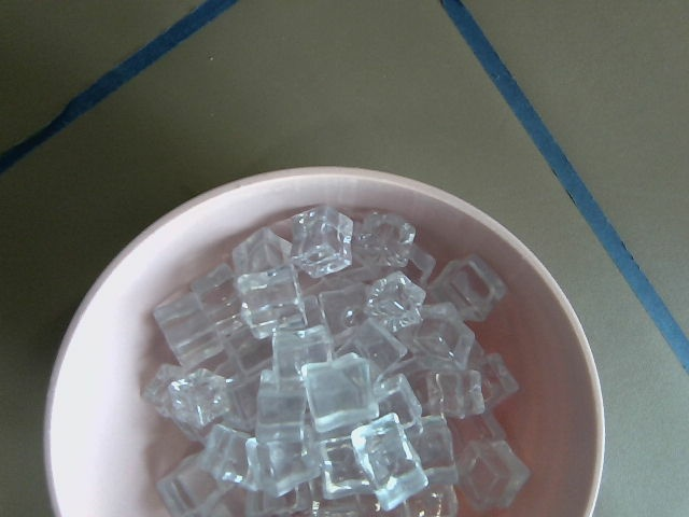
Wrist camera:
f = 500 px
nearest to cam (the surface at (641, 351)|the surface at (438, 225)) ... surface at (438, 225)
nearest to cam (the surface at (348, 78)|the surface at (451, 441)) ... surface at (451, 441)
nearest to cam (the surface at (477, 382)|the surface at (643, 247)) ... surface at (477, 382)
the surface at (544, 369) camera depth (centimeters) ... 20.7
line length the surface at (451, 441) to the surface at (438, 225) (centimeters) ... 9.6
